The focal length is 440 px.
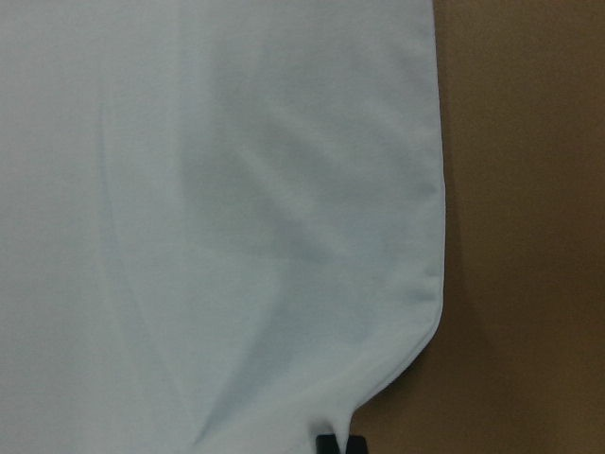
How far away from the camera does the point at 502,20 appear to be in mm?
218

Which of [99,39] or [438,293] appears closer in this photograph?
[438,293]

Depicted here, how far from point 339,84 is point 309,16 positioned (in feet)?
0.140

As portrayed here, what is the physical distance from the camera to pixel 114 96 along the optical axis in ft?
0.869

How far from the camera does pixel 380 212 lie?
0.741ft

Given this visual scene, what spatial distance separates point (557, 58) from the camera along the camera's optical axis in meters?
0.211

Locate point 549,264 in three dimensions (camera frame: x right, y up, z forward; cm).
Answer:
(11.7, -1.8, 20.8)

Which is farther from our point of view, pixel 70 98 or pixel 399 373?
pixel 70 98

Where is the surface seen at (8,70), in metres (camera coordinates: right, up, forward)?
(-0.192, 0.101, 0.284)

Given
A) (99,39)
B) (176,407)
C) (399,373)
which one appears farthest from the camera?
(99,39)

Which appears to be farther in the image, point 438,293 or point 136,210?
point 136,210

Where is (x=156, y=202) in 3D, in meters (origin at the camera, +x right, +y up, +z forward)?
(-0.086, 0.013, 0.256)

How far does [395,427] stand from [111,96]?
24.8cm

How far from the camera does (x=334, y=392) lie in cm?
20.2

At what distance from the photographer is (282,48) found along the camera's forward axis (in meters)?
0.242

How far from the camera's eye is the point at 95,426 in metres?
0.259

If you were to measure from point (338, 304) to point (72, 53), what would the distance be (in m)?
0.226

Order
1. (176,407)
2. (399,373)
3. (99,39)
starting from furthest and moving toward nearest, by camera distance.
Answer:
(99,39), (176,407), (399,373)

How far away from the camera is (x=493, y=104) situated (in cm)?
21.7

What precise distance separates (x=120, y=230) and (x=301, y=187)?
113 millimetres

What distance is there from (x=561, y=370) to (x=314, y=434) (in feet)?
0.395

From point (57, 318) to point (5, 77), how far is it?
6.34 inches

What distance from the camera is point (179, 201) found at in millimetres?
252
